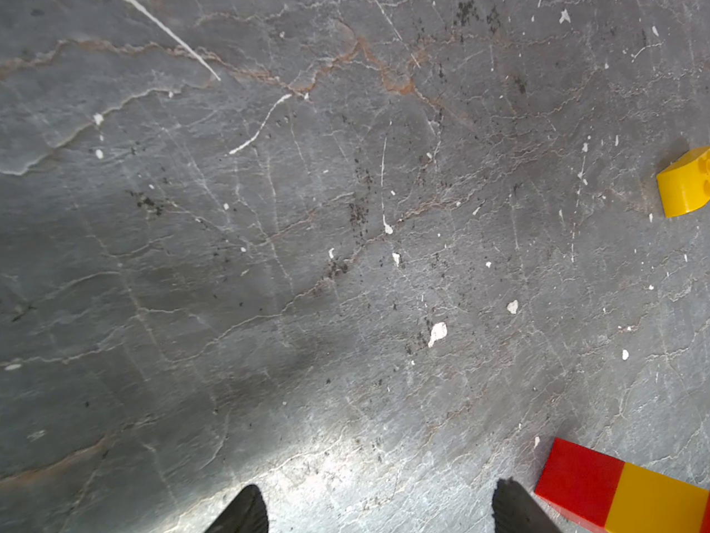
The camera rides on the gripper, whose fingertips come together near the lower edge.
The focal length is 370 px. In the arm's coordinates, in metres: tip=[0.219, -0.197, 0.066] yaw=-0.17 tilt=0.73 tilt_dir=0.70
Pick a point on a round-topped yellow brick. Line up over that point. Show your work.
Round-topped yellow brick: pixel (689, 180)
Going straight down, the gripper lands at: (310, 451)
Error right in the image ≈ 0.270 m
Error up in the image ≈ 0.140 m
Image right, in the arm's axes = (cos(yaw), sin(yaw)) = (cos(-0.17), sin(-0.17)) = (0.986, -0.169)
Image up, in the arm's axes = (-sin(yaw), cos(yaw)) = (0.169, 0.986)
Move = error right × image right + error up × image up = 0.270 × (0.986, -0.169) + 0.140 × (0.169, 0.986) = (0.290, 0.092) m
Target = tip + move = (0.219, -0.197) + (0.290, 0.092) = (0.509, -0.105) m
Distance to move = √(0.290² + 0.092²) = 0.304 m
Lined up before the move (within 0.02 m)? 0.304 ≥ 0.02, so no
